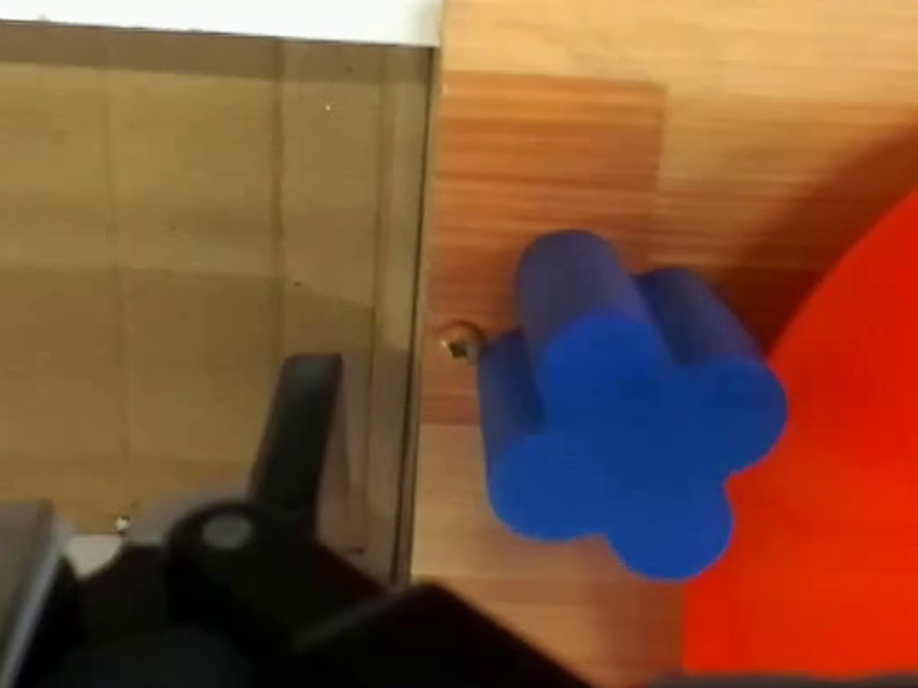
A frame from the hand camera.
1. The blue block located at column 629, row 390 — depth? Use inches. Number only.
7.2
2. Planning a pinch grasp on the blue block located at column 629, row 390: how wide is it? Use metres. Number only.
0.048
